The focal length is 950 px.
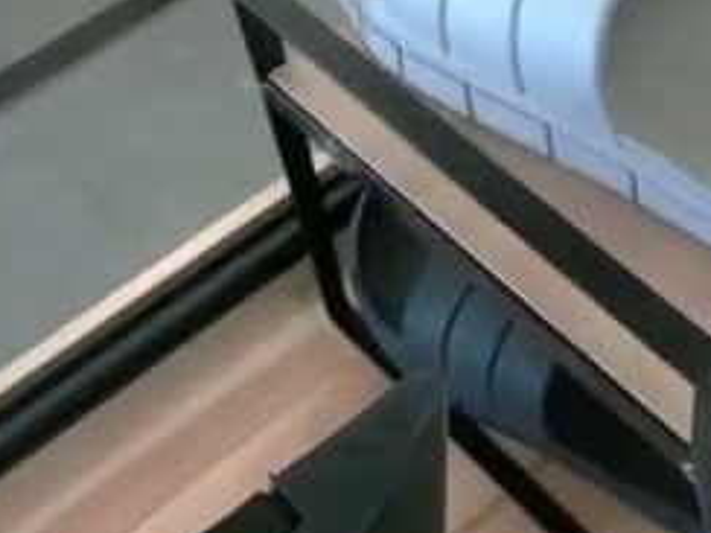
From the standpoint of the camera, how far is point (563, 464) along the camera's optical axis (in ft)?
1.127

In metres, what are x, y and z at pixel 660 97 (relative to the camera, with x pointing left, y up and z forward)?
(-0.075, 0.041, 0.223)

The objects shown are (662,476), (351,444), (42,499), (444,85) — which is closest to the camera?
(351,444)

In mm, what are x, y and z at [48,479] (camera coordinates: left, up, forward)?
(119, -84, 392)

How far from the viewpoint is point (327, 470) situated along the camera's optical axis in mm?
79

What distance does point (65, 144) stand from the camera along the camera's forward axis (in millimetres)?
1629

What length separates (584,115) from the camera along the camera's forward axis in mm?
219

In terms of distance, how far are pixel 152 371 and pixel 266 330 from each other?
0.049m

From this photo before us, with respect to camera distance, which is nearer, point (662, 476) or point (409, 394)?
point (409, 394)

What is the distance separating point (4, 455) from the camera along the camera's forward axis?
0.396 m

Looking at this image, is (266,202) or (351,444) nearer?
(351,444)

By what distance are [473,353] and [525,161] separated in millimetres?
112

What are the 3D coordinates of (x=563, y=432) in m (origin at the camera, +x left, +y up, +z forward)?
(-0.075, -0.060, 0.333)

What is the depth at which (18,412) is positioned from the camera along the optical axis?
39.7 centimetres

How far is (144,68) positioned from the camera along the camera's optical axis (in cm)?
168.9

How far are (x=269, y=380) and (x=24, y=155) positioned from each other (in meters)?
1.347

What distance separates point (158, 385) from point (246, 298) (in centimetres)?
5.1

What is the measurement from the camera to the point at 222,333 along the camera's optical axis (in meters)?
0.412

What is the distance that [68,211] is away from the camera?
155.9cm

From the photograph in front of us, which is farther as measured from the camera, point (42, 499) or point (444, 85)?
point (42, 499)

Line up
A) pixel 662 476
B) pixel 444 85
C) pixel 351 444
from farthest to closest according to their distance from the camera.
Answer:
pixel 662 476
pixel 444 85
pixel 351 444

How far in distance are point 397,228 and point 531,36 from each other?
0.174 meters

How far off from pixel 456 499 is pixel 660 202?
17.4 cm
